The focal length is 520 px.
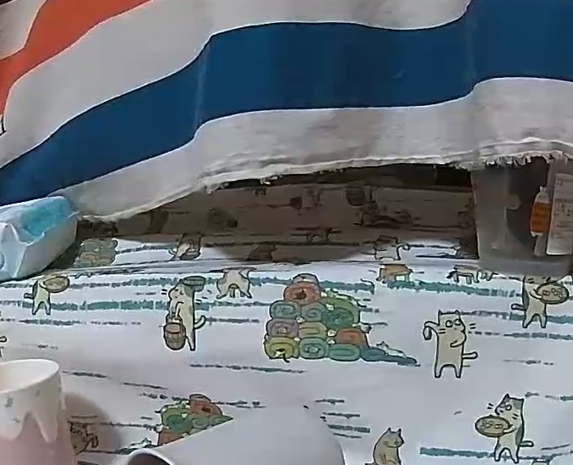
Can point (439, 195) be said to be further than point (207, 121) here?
Yes

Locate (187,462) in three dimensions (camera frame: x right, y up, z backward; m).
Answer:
(-0.049, -0.105, -0.226)

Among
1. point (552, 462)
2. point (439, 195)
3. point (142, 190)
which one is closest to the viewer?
point (552, 462)

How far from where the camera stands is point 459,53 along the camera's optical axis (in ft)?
1.184

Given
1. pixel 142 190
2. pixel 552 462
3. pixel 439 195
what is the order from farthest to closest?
pixel 439 195 > pixel 142 190 > pixel 552 462

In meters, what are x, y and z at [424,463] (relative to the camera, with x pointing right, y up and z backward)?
(0.104, -0.174, -0.359)

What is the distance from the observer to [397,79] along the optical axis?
1.272 feet

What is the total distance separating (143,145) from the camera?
44.6cm

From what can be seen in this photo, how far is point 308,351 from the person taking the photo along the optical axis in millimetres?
372

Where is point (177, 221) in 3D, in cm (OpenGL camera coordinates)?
(-11.6, 1.5, -55.6)

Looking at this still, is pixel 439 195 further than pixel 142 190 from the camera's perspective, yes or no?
Yes

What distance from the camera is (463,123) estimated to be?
359 millimetres

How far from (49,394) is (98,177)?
22.3 cm

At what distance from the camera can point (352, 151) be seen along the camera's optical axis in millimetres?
380

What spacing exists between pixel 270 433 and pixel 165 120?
0.277 metres

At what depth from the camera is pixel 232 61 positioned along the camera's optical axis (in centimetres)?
35.6

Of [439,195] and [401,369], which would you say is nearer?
[401,369]

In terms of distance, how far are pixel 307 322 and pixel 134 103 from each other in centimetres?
24.5

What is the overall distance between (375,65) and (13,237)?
0.330m

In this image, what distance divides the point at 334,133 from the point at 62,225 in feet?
0.960

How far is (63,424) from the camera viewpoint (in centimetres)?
33.6

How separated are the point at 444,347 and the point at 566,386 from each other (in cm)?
10.3

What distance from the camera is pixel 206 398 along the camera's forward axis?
15.34 inches
